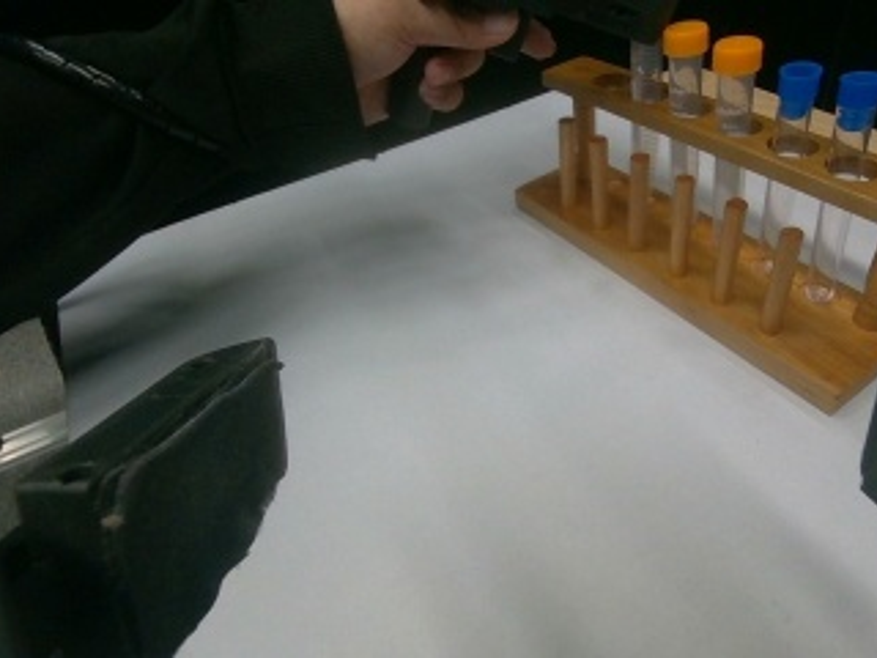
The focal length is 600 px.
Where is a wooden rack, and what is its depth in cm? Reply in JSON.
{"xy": [818, 346], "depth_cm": 27.5}
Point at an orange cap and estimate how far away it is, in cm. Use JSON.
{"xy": [689, 34], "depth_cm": 28.4}
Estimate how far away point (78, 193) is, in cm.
26.5
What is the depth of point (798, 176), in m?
0.259
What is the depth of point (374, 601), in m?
0.225
